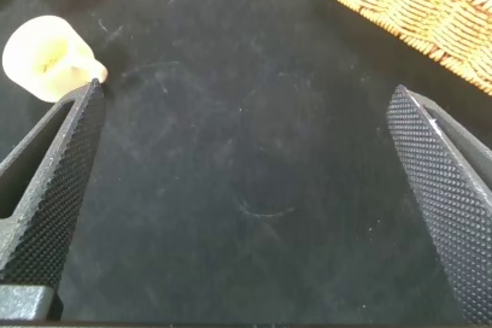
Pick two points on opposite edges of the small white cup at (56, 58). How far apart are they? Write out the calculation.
True span ≈ 5.3 cm
Edges: (24, 88), (80, 37)
Apparent span = sqrt((80 - 24)^2 + (88 - 37)^2) = 76 px
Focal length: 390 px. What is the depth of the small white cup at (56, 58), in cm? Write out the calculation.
Depth = focal length * true span / apparent span = 390 * 5.3 / 76 = 27.2 cm
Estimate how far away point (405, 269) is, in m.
0.215
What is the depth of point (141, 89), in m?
0.289
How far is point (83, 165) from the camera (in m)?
0.113
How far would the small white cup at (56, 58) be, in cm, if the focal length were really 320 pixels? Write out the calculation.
Depth = focal length * true span / apparent span = 320 * 5.3 / 76 = 22.3 cm
